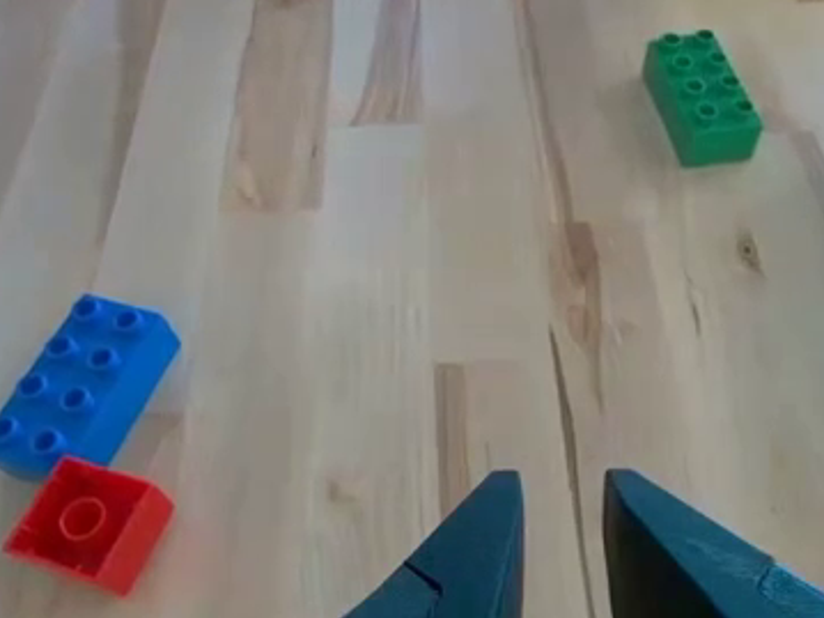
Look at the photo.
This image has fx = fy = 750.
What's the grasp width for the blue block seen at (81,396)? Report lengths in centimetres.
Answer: My estimate is 3.7cm.
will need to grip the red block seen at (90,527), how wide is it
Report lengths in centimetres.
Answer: Probably around 3.6cm.
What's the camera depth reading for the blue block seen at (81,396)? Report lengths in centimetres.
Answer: Roughly 23.9cm from the viewpoint.
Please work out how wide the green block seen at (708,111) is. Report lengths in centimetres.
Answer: My estimate is 3.5cm.
